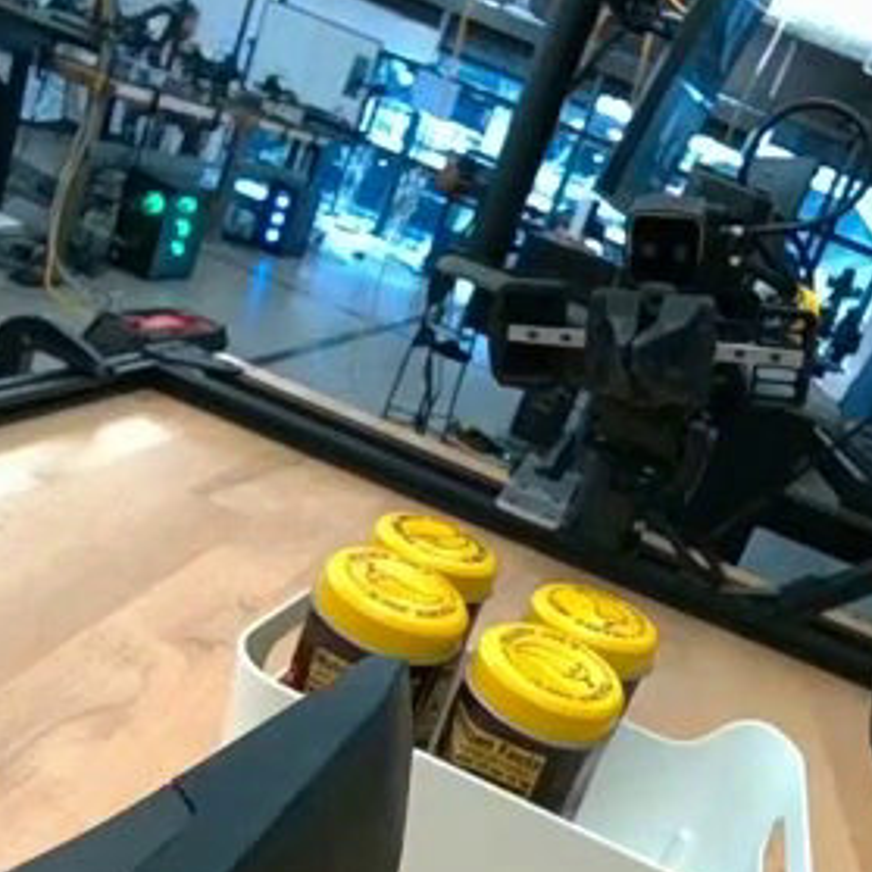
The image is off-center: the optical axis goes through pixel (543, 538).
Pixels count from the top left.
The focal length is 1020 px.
Relative to the camera, what is the 3D location of the lid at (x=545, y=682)? Give three values in cm along the axes x right, y down, z forward. -> (0.1, 4.2, 29.7)
